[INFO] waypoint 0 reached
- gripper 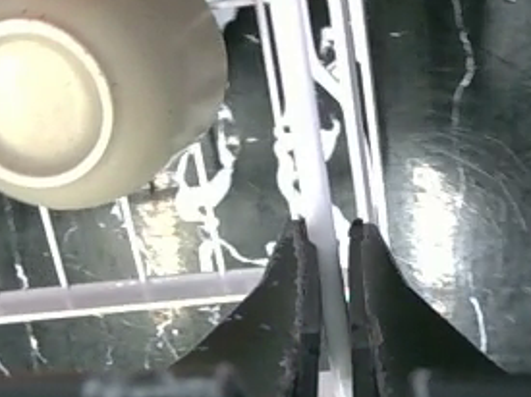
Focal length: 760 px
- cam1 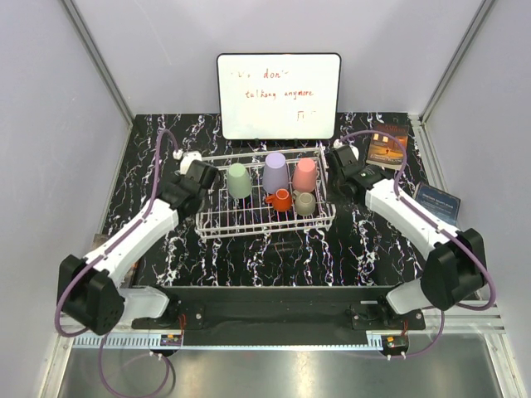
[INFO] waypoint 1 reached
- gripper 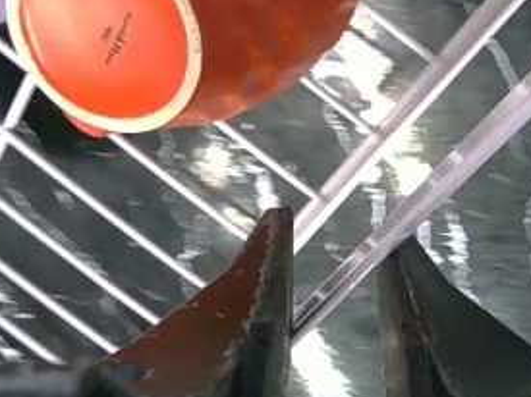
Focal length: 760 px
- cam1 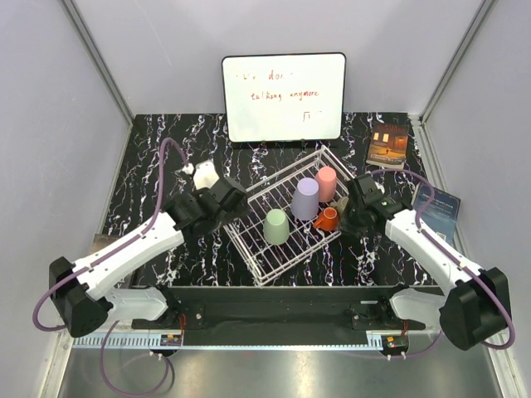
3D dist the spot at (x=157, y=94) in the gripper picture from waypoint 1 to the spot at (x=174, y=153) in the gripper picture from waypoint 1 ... 147 mm
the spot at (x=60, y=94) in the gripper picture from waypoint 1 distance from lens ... 135 mm
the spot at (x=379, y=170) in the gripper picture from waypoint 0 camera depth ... 271 mm
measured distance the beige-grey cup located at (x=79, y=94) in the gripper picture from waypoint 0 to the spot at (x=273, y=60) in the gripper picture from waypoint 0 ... 101 mm
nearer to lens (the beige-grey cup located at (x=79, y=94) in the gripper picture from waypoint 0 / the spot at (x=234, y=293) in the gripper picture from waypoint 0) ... the beige-grey cup located at (x=79, y=94) in the gripper picture from waypoint 0
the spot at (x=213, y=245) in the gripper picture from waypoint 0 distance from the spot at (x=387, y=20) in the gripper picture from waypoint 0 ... 108 mm
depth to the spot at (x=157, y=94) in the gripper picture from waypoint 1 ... 128 mm
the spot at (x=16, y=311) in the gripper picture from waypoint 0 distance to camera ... 318 mm
